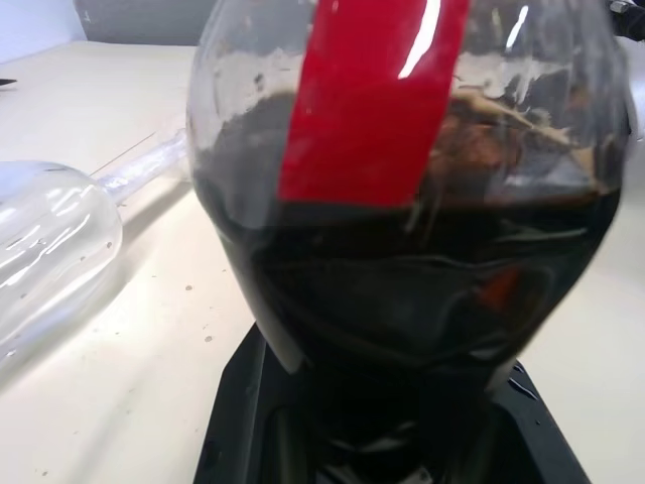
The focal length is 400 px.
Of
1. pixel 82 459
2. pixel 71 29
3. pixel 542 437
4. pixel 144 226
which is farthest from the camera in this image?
pixel 71 29

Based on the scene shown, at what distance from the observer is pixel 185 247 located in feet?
0.717

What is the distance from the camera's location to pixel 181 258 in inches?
8.29

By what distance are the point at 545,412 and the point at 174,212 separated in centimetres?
22.8

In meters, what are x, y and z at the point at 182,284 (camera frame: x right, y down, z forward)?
(-0.067, 0.020, 0.195)

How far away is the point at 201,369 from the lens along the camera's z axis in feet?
0.510

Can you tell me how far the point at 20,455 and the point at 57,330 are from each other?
2.22 inches

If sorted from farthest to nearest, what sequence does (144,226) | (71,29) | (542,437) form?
(71,29) > (144,226) > (542,437)

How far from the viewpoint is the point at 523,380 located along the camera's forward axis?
0.228ft

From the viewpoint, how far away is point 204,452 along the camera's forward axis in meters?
0.055

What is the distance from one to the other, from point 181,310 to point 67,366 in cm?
4.9

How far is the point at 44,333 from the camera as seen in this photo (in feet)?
0.568

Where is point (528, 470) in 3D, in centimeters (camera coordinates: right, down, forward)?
(3.1, 3.3, 5.8)

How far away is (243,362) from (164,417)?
9.4 cm

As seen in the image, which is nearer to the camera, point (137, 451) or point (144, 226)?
point (137, 451)

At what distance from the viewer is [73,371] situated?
0.157 meters

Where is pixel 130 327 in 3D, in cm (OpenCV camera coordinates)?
(-8.3, 3.6, 17.4)

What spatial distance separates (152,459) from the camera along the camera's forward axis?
5.07 inches

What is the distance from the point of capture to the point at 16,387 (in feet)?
0.500

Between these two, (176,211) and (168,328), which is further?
(176,211)

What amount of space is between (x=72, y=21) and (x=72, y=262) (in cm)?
76.9

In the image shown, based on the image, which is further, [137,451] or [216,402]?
[137,451]
